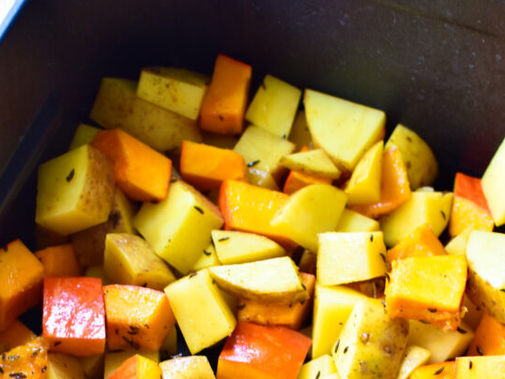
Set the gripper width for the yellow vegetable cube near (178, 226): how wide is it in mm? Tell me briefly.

Around 30 mm, I'd say.

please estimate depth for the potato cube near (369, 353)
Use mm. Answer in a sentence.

It's about 447 mm away.

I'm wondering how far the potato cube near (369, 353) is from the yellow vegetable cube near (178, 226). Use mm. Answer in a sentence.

The distance is about 85 mm.

